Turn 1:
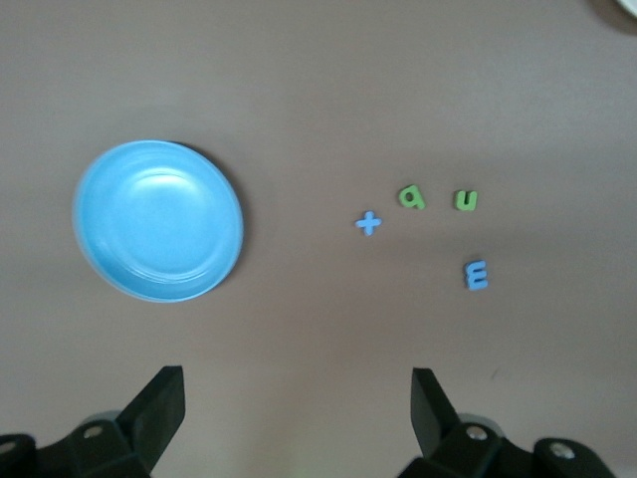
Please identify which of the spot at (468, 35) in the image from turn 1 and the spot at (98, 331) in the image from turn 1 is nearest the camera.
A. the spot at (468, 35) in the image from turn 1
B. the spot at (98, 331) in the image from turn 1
A. the spot at (468, 35) in the image from turn 1
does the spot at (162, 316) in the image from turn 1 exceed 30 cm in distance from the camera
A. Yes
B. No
A. Yes
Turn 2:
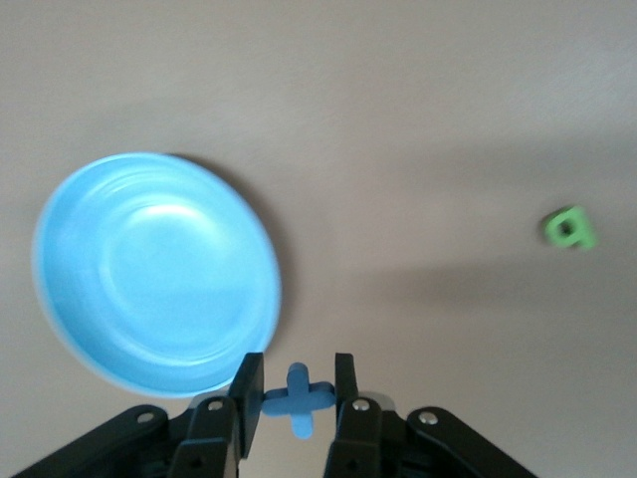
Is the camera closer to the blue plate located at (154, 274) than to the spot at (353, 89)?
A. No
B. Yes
A. No
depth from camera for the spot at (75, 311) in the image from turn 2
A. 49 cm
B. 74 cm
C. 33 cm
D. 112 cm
C. 33 cm
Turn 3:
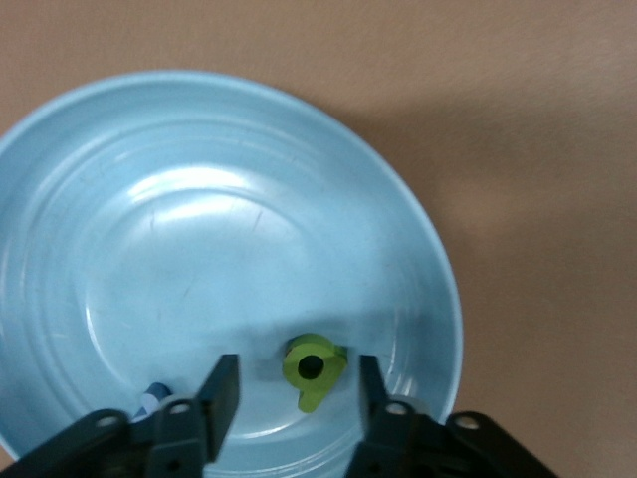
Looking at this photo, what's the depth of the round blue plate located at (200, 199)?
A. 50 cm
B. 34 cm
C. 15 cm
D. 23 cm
C. 15 cm
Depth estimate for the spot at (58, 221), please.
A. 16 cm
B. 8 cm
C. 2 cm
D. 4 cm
A. 16 cm
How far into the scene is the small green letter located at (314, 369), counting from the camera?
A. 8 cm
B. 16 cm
B. 16 cm
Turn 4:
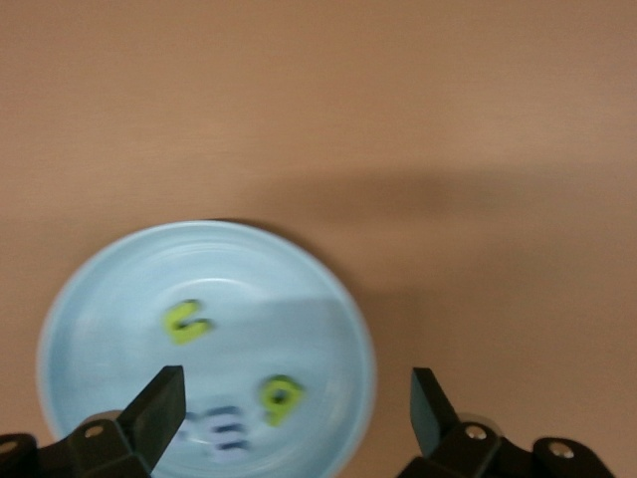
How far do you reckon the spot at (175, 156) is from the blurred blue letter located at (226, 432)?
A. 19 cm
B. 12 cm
A. 19 cm
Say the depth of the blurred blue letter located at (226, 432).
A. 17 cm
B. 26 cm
B. 26 cm
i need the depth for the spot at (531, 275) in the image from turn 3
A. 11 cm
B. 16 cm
B. 16 cm
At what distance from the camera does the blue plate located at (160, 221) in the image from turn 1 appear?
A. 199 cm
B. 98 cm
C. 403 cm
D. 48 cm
D. 48 cm
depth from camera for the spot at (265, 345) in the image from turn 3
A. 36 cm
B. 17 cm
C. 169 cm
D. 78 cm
B. 17 cm
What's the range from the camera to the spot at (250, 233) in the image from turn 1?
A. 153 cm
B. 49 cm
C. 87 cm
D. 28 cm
B. 49 cm
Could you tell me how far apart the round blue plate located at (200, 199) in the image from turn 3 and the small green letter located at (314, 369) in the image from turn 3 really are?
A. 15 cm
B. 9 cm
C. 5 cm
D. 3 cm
B. 9 cm
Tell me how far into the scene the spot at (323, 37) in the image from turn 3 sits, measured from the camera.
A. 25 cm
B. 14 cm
B. 14 cm
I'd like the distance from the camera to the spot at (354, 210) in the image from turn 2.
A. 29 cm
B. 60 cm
A. 29 cm
